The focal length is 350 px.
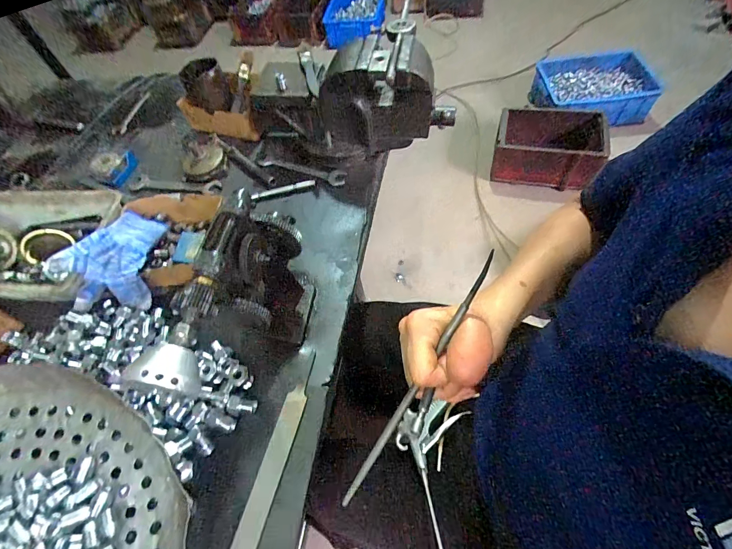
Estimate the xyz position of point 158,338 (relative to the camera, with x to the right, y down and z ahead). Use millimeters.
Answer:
(-259, 79, 439)

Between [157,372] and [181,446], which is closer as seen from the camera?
[157,372]

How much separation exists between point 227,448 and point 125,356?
0.17 m

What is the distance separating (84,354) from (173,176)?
341 mm

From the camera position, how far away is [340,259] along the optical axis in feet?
1.69

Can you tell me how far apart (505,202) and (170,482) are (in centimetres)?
136.1

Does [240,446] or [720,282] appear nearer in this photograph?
[720,282]

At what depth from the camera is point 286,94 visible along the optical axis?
0.54m

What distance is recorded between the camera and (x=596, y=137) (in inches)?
52.53

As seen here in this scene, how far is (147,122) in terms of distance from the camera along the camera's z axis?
71.5 cm

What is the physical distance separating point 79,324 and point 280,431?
11.85 inches

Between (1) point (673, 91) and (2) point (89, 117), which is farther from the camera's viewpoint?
(1) point (673, 91)

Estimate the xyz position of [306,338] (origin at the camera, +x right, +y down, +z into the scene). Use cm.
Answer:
(-7.5, 8.1, 44.7)

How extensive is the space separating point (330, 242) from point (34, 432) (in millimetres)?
390

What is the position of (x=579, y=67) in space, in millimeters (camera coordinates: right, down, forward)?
(936, -908, 1550)

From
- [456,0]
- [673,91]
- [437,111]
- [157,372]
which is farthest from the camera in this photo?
[456,0]

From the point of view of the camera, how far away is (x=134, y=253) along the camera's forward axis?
48.5 cm

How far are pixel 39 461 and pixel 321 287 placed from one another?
338 millimetres

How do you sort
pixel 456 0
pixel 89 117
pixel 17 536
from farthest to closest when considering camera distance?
pixel 456 0 → pixel 89 117 → pixel 17 536

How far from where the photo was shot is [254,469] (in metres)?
0.38

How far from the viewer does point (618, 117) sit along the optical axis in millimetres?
1390

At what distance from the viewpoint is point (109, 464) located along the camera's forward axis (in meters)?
0.34

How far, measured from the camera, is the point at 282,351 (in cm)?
43.9
